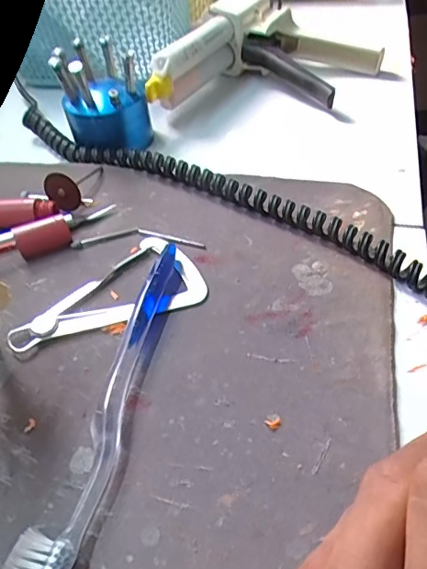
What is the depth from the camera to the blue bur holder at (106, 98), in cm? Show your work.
Edges: (79, 37), (114, 148)
Physical size across the line of sight: about 8.5 cm
Size in the image = sqrt((114 - 79)^2 + (148 - 37)^2) = 116 px
Focal length: about 520 px
Distance = focal length * physical size / size in the image = 520 * 8.5 / 116 = 38.1 cm
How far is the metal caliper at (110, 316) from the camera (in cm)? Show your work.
Edges: (7, 336), (204, 278)
Physical size across the line of sight: about 10.6 cm
Size in the image = sqrt((204 - 7)^2 + (336 - 278)^2) = 205 px
Distance = focal length * physical size / size in the image = 520 * 10.6 / 205 = 26.9 cm
